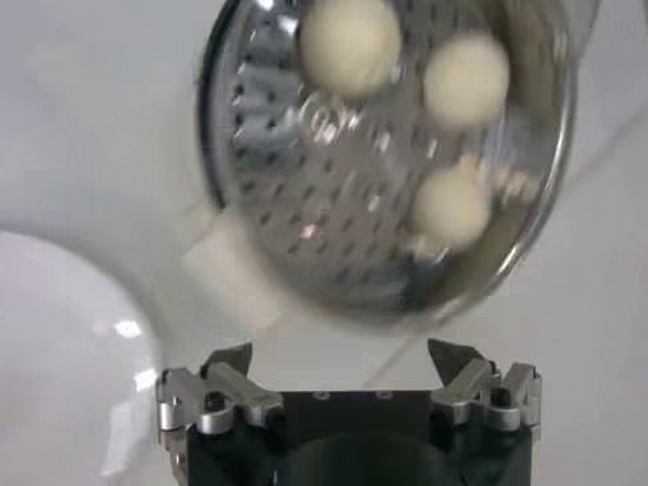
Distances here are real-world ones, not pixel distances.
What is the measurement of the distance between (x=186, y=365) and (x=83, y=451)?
133mm

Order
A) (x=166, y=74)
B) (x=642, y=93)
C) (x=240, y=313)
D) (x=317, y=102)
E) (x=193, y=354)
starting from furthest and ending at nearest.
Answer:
(x=642, y=93), (x=193, y=354), (x=166, y=74), (x=317, y=102), (x=240, y=313)

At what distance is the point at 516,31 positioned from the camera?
0.367 metres

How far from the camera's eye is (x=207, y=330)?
0.491 metres

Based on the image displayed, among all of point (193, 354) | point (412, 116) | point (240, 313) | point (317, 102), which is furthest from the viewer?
point (193, 354)

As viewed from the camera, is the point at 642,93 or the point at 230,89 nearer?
the point at 230,89

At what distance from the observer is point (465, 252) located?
392 mm

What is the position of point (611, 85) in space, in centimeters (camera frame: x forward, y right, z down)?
(67.8, 44.9, -24.6)

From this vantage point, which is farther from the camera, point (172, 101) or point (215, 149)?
point (172, 101)

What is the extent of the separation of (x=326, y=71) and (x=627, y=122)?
2.118 ft

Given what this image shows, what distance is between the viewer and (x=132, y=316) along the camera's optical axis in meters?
0.432

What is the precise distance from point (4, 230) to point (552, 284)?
708 mm

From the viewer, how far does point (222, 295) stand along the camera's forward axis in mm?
292

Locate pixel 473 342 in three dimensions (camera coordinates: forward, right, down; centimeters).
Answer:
(64.5, 22.2, 14.9)

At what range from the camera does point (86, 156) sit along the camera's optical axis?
407 mm

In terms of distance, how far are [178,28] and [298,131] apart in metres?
0.186

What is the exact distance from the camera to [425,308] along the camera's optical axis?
1.144ft

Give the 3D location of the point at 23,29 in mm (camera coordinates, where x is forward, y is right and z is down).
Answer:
(370, -257, -182)

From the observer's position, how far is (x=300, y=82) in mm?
331

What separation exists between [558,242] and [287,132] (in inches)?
19.93

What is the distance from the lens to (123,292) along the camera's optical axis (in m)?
0.426

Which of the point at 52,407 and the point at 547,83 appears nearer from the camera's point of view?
the point at 547,83

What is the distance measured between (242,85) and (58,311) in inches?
11.28
